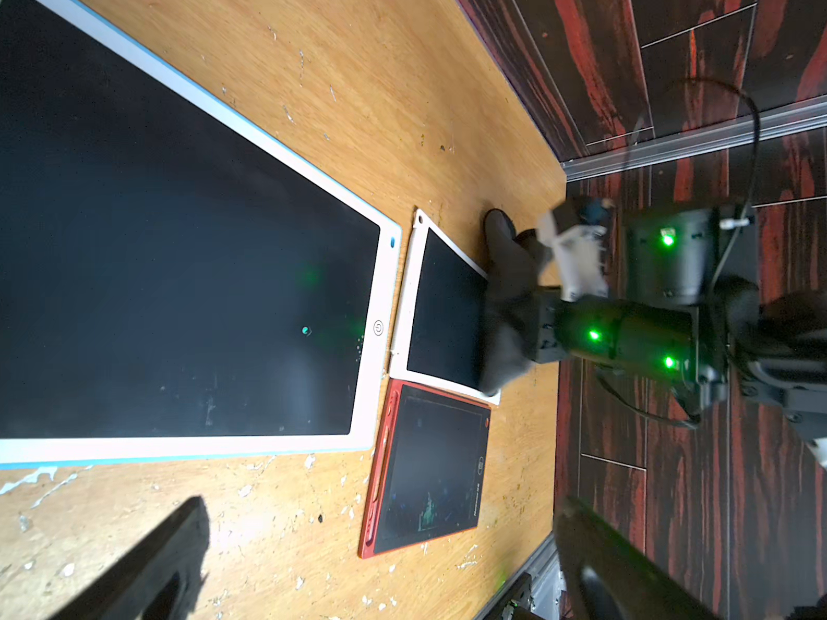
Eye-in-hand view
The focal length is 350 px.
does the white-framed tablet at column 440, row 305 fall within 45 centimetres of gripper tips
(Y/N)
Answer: Y
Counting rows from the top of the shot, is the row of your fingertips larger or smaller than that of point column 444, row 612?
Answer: smaller
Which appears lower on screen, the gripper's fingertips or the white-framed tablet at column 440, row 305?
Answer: the gripper's fingertips
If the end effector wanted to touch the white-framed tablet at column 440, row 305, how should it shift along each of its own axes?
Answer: 7.5 centimetres to the right, 8.3 centimetres down and 29.0 centimetres forward
